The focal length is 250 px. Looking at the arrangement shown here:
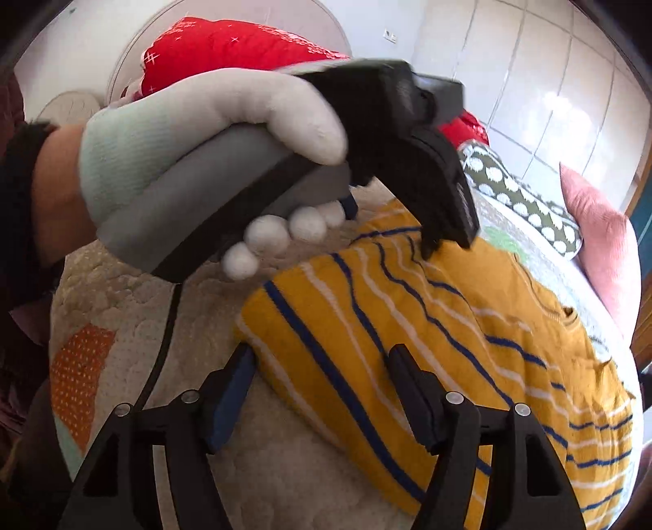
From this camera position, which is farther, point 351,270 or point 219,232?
point 351,270

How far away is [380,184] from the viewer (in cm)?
31.8

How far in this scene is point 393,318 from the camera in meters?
0.127

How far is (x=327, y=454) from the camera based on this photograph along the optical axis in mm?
95

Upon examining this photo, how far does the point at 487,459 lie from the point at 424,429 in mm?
61

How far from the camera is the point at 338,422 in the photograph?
0.311 feet

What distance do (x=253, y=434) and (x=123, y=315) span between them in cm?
9.9

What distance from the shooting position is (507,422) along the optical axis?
0.057m

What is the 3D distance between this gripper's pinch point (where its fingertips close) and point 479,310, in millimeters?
115

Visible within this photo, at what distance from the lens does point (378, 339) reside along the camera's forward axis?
115 millimetres

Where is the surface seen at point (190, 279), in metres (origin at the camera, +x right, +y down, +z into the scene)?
(-0.081, -0.001, 0.139)

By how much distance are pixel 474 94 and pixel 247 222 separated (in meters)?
2.259

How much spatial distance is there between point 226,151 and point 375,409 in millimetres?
113

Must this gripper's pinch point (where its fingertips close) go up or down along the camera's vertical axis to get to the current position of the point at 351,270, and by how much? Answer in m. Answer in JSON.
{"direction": "up", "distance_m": 0.043}

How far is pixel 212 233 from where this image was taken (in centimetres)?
8.1

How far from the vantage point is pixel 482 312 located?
5.93 inches

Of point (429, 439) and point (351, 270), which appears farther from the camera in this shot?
point (351, 270)

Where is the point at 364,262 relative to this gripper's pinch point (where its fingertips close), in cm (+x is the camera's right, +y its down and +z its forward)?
(2.5, -4.7, 2.0)

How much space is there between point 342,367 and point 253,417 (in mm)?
48

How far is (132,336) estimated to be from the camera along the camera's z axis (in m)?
0.107

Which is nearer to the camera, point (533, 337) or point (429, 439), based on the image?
point (429, 439)

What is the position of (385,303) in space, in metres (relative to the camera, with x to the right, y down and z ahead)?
(0.035, 0.012, 0.132)

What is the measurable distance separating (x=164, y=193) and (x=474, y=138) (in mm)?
1006

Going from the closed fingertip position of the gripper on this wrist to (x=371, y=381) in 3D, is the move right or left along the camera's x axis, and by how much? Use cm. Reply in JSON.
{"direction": "right", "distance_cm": 2.1}

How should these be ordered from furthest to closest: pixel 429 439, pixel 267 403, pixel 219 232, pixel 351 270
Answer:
pixel 351 270, pixel 267 403, pixel 219 232, pixel 429 439

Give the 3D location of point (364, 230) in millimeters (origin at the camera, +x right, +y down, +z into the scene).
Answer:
(35, -41, 200)

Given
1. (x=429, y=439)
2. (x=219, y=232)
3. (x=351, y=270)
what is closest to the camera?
(x=429, y=439)
